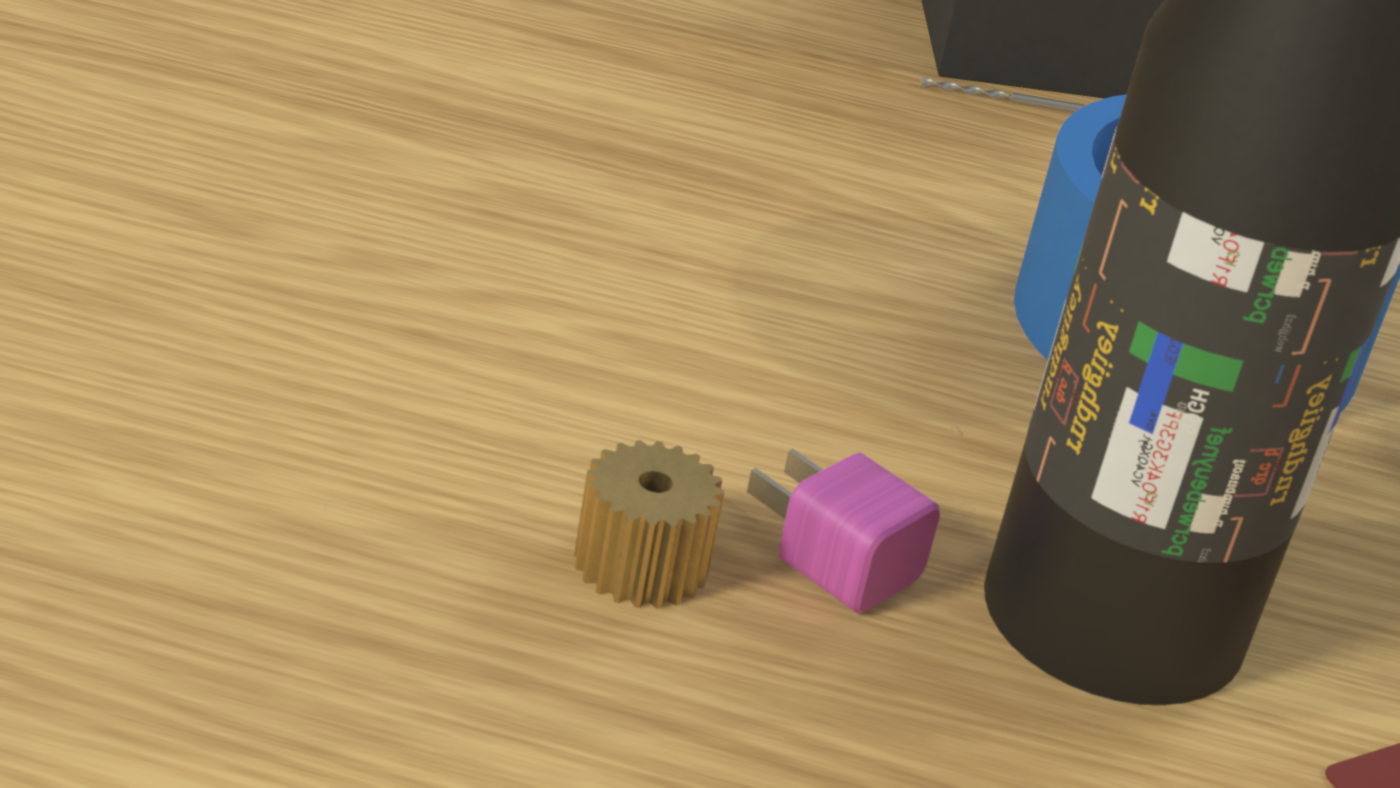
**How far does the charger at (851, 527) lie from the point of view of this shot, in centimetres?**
The camera is 48.0 centimetres from the charger at (851, 527).

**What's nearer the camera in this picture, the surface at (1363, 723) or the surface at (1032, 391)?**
The nearer one is the surface at (1363, 723).

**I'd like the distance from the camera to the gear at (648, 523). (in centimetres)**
It's roughly 46.8 centimetres from the lens.

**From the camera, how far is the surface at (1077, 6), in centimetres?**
That's 70.2 centimetres.

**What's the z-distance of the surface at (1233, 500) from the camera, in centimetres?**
44.8 centimetres or so.

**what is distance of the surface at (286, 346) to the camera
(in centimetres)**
Depth: 53.9 centimetres.

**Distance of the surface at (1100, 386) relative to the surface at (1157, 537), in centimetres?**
It's about 3.4 centimetres.

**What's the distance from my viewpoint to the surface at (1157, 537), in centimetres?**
Close to 45.4 centimetres.

